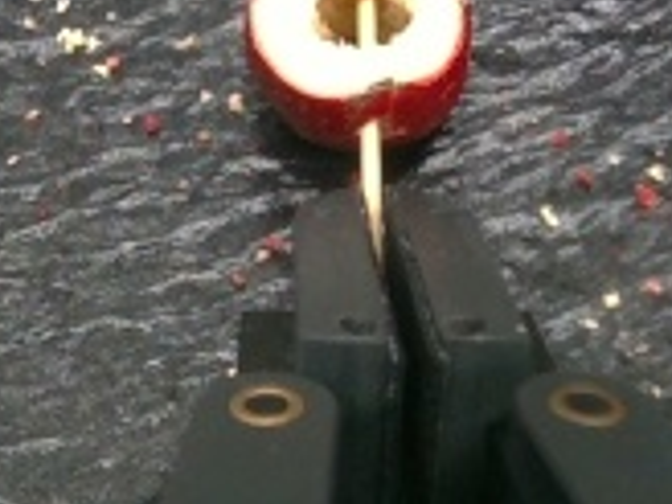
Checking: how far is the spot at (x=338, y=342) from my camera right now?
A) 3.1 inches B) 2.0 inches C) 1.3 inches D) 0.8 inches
A
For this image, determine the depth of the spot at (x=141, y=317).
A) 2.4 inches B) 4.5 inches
B
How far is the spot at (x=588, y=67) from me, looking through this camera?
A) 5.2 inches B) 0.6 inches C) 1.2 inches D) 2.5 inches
A
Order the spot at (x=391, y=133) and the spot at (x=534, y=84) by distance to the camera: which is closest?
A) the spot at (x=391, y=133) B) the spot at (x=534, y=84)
A
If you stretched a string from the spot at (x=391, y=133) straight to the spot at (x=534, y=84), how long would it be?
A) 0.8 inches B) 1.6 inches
B
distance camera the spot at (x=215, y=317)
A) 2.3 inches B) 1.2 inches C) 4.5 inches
C
